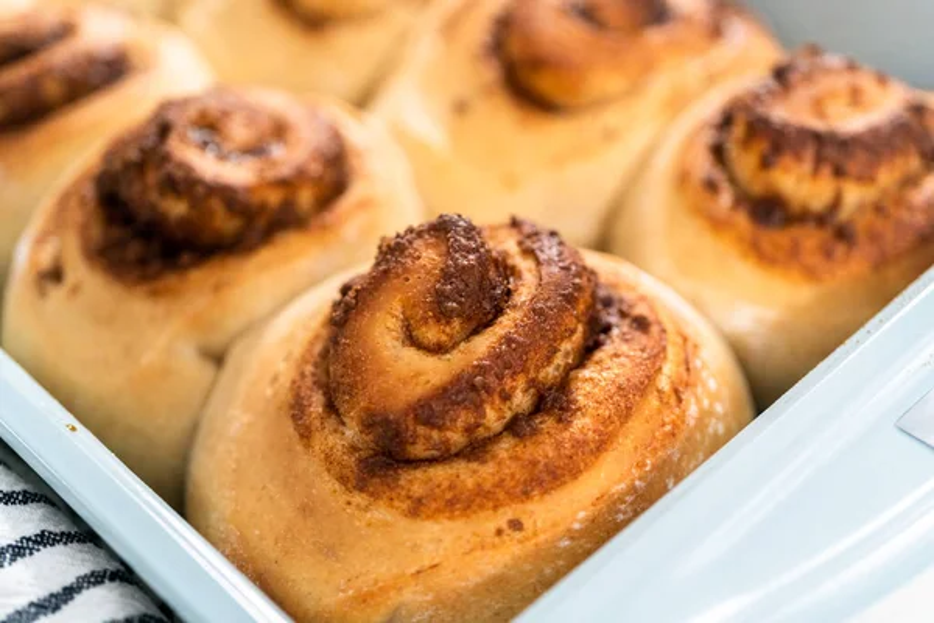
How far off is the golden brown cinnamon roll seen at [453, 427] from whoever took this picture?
approx. 25.2 cm
